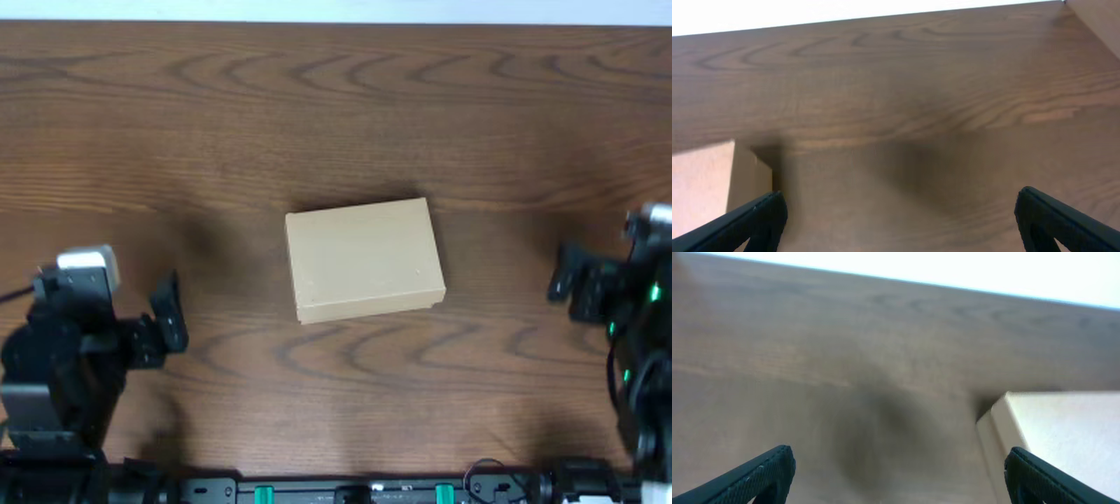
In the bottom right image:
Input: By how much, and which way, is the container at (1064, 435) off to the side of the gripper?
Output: It's 19.8 cm right.
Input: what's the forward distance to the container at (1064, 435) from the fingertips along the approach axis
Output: About 14.0 cm, forward only.
